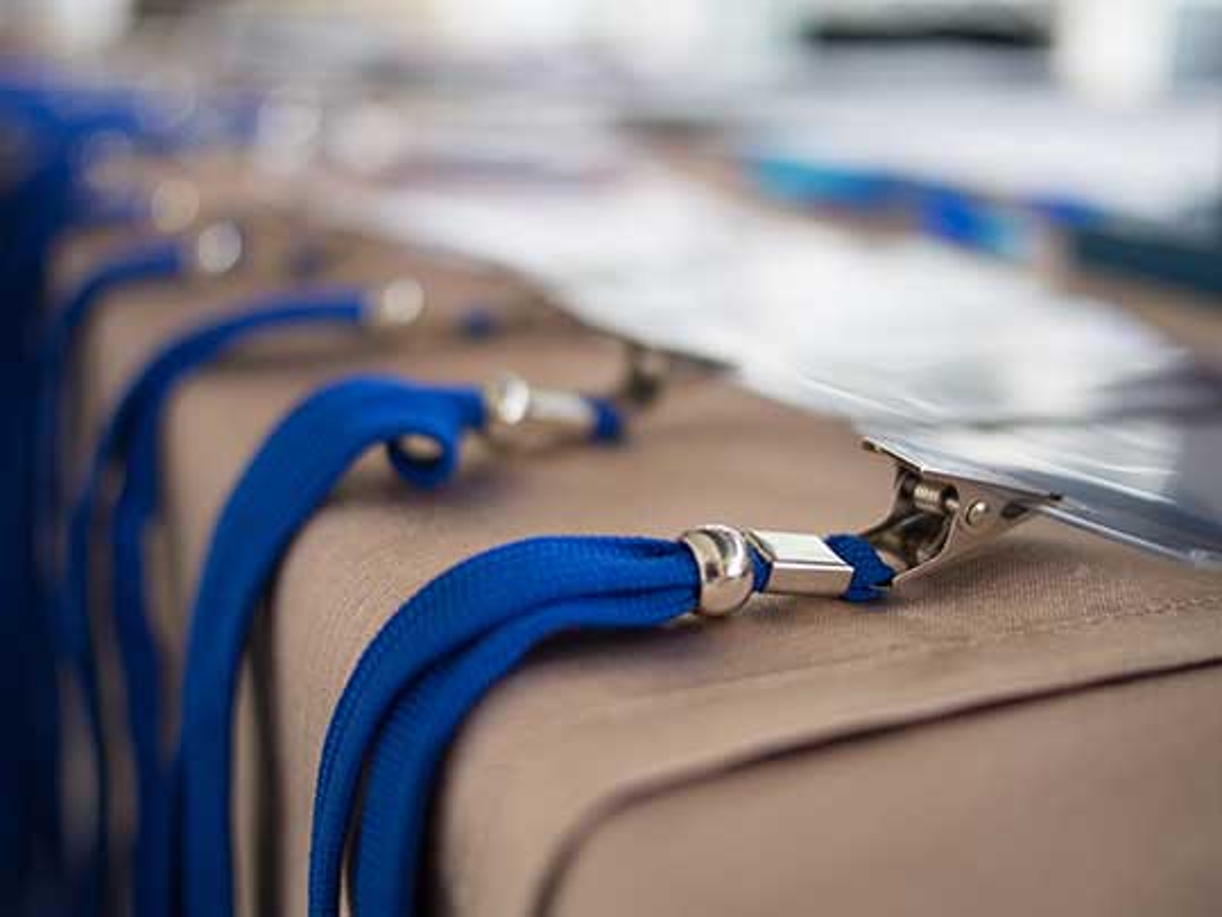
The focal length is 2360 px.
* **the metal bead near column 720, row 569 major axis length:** 1.4 centimetres
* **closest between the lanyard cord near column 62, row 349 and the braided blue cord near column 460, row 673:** the braided blue cord
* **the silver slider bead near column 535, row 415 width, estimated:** 1.2 centimetres
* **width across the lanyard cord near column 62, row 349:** 0.8 centimetres
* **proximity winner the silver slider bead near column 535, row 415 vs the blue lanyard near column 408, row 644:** the blue lanyard
